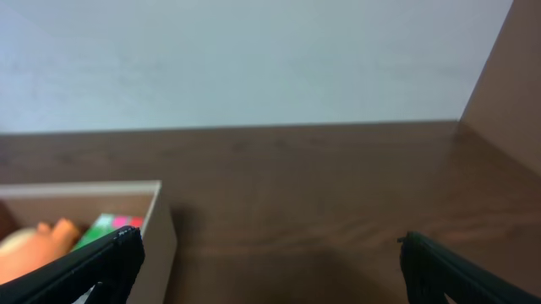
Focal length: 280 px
The side-to-side move that centers the gripper on the orange toy is 22.0 cm to the left.
Moving straight along its axis, the tool tip reaches the level of the orange toy after 12.9 cm.
